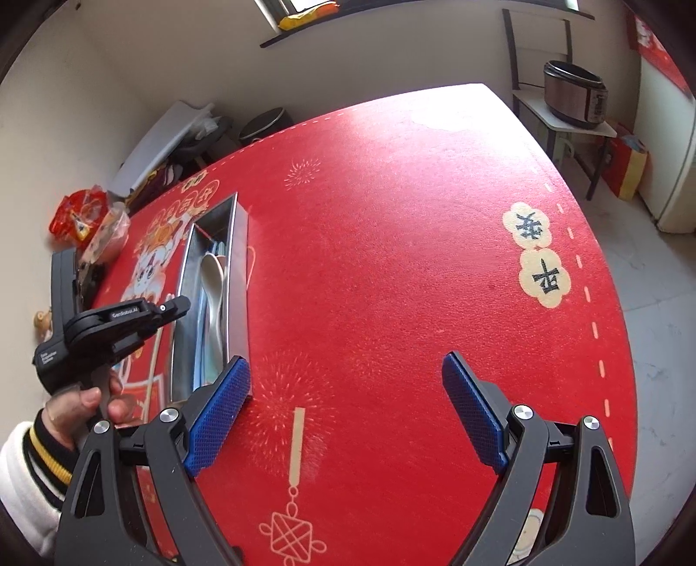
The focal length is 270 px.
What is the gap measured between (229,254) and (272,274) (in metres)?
0.054

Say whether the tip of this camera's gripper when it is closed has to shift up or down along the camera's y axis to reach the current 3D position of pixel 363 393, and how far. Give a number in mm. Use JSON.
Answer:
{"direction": "down", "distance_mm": 44}

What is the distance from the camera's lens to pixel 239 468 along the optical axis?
19.8 centimetres

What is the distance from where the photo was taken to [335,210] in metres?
0.307

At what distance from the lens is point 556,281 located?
0.173 metres

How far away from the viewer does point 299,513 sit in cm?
16.2

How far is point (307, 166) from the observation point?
380 millimetres

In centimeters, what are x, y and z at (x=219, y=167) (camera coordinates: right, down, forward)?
(-29.2, -28.6, 54.0)

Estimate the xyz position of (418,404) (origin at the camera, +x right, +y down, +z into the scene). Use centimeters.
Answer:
(5.5, 8.4, 17.8)

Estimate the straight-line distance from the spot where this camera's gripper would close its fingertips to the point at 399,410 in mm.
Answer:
84

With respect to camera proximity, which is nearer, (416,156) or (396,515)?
(396,515)

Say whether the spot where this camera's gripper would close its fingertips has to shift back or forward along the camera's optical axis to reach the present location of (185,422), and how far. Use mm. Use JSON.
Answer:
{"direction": "back", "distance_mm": 60}

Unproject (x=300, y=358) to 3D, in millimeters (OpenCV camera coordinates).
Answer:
(-38, 61, 232)

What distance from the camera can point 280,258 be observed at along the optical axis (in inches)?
11.87

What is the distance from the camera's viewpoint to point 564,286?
16.8 centimetres

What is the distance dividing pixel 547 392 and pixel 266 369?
239 mm

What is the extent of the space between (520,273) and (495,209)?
0.243 ft

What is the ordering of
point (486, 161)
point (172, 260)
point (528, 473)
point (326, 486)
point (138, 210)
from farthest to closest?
point (138, 210)
point (172, 260)
point (486, 161)
point (326, 486)
point (528, 473)

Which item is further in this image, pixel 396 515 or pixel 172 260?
pixel 172 260

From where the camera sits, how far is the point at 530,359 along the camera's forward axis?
15.9 centimetres

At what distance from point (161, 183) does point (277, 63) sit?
710 mm

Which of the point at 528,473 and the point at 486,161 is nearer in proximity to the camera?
the point at 528,473

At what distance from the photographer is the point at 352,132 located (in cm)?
38.5

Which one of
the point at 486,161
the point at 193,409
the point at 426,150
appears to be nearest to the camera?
the point at 193,409

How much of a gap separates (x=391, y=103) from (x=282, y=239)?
0.328 metres

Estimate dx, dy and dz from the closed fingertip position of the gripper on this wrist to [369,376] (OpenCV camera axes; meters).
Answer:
(0.020, 0.032, 0.073)

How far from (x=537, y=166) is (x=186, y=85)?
1.477m
